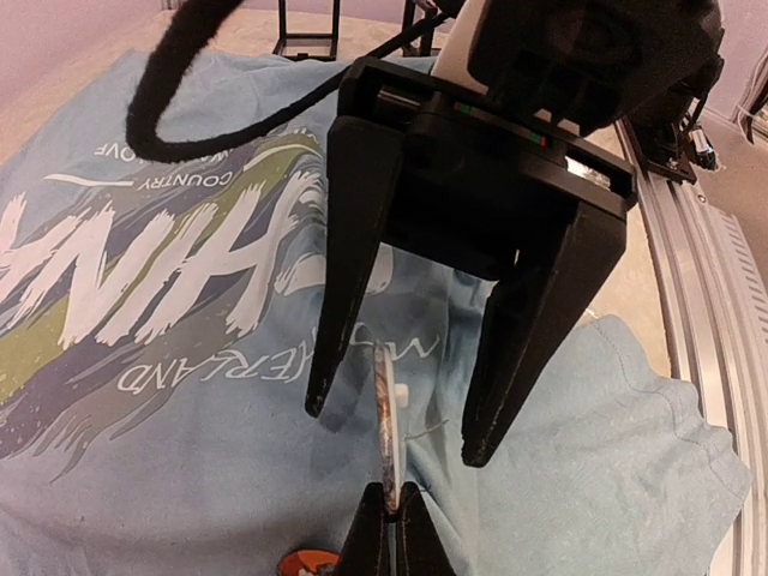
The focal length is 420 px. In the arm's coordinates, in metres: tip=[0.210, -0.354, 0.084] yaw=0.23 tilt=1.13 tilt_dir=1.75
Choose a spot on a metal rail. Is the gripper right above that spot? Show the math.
Metal rail: at (702, 312)
Where the gripper would land: (373, 529)
Error right in the picture ≈ 0.232 m
Error up in the picture ≈ 0.115 m
Picture right, in the arm's axes = (cos(yaw), sin(yaw)) = (cos(0.23), sin(0.23)) = (0.974, 0.228)
Picture up, in the arm's axes = (-sin(yaw), cos(yaw)) = (-0.228, 0.974)
Move = error right * picture right + error up * picture up = 0.232 * (0.974, 0.228) + 0.115 * (-0.228, 0.974) = (0.200, 0.165) m
New position = tip + move = (0.210, -0.354) + (0.200, 0.165) = (0.410, -0.189) m
Length of the move = sqrt(0.200^2 + 0.165^2) = 0.259 m
Lined up (within 0.02 m)? 0.259 >= 0.02, so no
